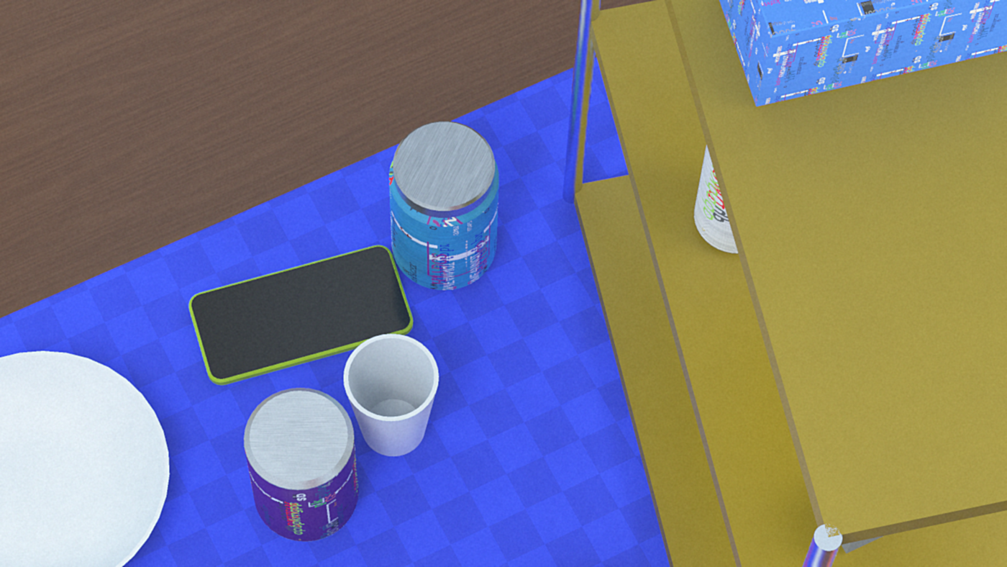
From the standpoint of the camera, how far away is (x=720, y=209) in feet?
5.30

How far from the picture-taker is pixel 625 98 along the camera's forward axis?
171.1cm

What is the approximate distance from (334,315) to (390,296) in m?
0.04

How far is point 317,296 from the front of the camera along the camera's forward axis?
192.6 centimetres

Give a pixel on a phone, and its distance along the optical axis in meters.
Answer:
[299,314], 1.919 meters

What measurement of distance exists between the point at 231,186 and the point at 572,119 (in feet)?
3.23

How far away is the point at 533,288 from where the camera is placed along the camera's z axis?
194.1cm

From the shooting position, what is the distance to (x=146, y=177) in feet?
9.14

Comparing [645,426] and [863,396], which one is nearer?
[863,396]

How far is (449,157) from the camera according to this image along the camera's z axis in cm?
184.0

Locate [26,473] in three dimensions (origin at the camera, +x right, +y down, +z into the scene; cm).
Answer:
(-33.9, 13.4, 186.6)

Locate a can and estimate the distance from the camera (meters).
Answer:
[302, 464], 1.759 meters

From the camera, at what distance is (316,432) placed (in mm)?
1770

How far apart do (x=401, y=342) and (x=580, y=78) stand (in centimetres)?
22.1

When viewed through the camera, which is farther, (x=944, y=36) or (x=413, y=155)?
(x=413, y=155)

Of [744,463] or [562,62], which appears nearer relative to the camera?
[744,463]

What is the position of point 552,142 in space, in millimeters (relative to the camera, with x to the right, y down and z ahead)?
(37, -107, 1994)

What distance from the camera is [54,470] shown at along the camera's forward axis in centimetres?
186.7

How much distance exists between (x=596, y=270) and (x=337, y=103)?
94.9 cm
